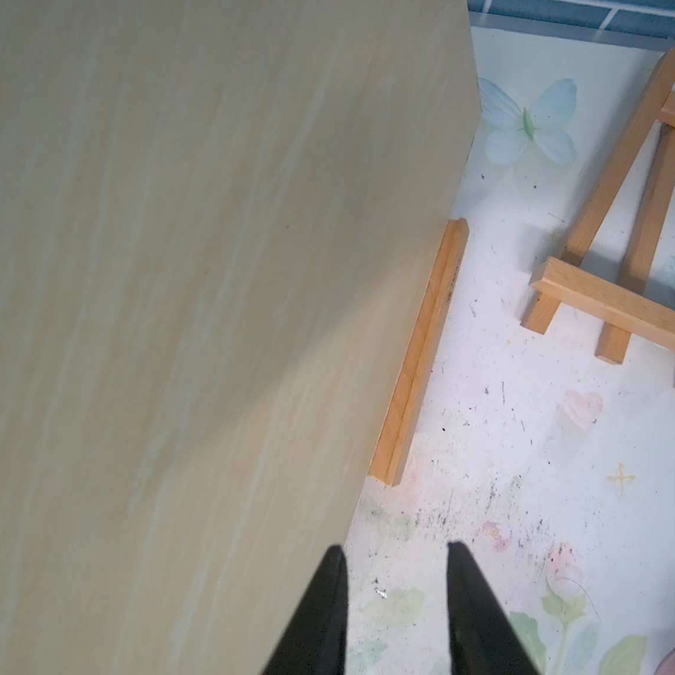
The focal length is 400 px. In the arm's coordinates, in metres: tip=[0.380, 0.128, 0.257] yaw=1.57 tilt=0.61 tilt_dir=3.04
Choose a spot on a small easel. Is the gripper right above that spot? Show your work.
Small easel: at (630, 314)
Going straight down, the gripper lands at: (370, 454)
Gap right in the image ≈ 0.212 m
Gap up in the image ≈ 0.101 m
Image right, in the arm's axes = (cos(yaw), sin(yaw)) = (cos(1.57), sin(1.57)) = (0.001, 1.000)
Image up, in the arm's axes = (-sin(yaw), cos(yaw)) = (-1.000, 0.001)
Move = gap right * image right + gap up * image up = 0.212 * (0.001, 1.000) + 0.101 * (-1.000, 0.001) = (-0.101, 0.212) m
Goal = tip + move = (0.380, 0.128) + (-0.101, 0.212) = (0.279, 0.340) m
Length of the move = sqrt((-0.101)^2 + 0.212^2) = 0.235 m
Lined up (within 0.02 m)? 0.235 >= 0.02, so no
